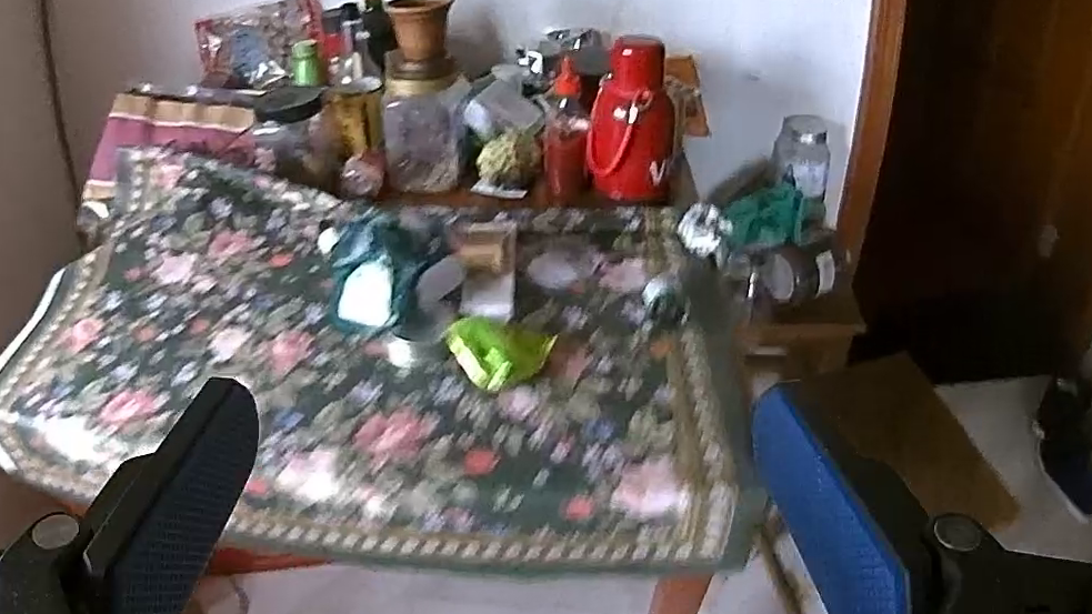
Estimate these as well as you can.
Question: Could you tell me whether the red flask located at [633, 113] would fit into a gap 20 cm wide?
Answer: yep

